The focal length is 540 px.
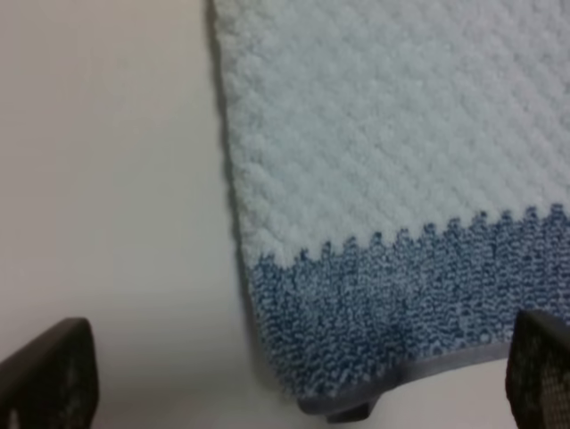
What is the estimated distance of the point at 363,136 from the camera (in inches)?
5.82

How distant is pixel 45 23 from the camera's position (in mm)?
133

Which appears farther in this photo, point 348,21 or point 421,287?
point 421,287

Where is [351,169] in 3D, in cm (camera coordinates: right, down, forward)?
(1.8, -1.2, 15.0)

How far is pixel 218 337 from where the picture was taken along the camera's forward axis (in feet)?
0.556

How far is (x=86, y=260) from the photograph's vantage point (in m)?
0.152

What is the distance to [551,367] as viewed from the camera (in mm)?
97

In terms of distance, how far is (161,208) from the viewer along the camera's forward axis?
0.153 m

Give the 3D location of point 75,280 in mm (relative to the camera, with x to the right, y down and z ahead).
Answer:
(-58, 18, 153)

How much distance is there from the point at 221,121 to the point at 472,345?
0.102m

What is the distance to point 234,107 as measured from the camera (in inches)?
5.55

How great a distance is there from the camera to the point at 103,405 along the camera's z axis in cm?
16.6

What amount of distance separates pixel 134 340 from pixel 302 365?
0.051 m

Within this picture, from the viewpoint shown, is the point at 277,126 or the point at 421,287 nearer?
the point at 277,126

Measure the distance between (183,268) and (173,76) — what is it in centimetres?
5.5

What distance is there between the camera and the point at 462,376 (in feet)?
0.652

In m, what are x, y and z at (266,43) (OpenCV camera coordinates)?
(-0.005, -0.042, 0.135)

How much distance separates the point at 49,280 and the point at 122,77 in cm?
5.9

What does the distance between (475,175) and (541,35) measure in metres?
0.041

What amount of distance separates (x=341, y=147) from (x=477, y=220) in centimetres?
5.0
